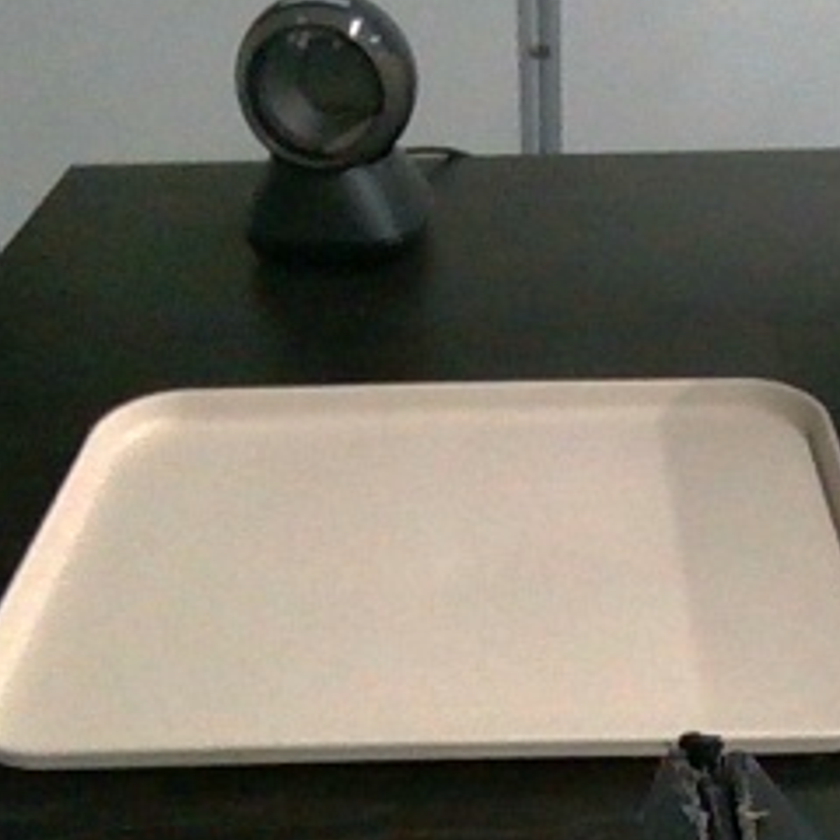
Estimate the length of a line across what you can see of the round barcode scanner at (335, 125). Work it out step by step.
Actual size: about 7.9 cm
Edges: (253, 131), (407, 121)
Apparent size = sqrt((407 - 253)^2 + (131 - 121)^2) = 154 px
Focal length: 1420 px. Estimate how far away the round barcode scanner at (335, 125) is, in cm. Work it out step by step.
Depth = focal length * actual size / apparent size = 1420 * 7.9 / 154 = 72.8 cm
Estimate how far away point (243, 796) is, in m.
0.416
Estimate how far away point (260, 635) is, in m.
0.476
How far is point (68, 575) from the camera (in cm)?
50.5
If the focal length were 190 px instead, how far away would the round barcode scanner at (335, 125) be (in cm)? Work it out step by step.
Depth = focal length * actual size / apparent size = 190 * 7.9 / 154 = 9.7 cm
